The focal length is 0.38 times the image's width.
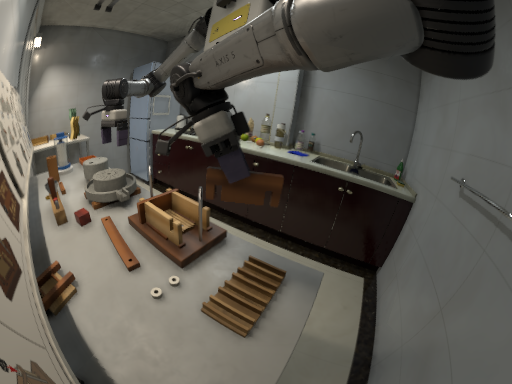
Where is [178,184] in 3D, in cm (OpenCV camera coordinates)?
(-98.7, -9.5, 234.4)

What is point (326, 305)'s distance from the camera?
1158 mm

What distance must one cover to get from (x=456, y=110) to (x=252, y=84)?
6.842 feet

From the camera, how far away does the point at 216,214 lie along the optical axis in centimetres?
214.1

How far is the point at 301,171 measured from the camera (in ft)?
5.100

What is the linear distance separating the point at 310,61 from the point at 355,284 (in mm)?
1705

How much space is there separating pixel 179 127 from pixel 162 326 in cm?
264.9

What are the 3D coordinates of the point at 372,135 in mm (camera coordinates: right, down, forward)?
(1176, -570, 1666)

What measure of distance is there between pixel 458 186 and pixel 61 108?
383.8 centimetres

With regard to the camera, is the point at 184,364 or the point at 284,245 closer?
the point at 184,364

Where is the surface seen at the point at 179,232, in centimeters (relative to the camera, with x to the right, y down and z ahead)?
(-16.2, 8.6, 38.4)

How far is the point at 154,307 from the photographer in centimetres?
26.8

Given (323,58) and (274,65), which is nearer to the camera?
(323,58)

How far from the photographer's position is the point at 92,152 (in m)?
2.145

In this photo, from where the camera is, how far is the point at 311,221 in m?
1.634

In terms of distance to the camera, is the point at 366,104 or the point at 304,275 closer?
the point at 304,275

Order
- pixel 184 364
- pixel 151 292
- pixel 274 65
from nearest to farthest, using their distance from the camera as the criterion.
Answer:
1. pixel 274 65
2. pixel 184 364
3. pixel 151 292

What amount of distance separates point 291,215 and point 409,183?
44.97 inches

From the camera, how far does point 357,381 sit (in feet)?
1.966

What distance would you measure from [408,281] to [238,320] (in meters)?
1.149

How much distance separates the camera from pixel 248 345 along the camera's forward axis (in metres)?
0.238

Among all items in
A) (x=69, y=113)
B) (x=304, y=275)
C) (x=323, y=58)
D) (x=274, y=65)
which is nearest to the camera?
(x=323, y=58)

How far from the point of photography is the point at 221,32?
16.51 inches
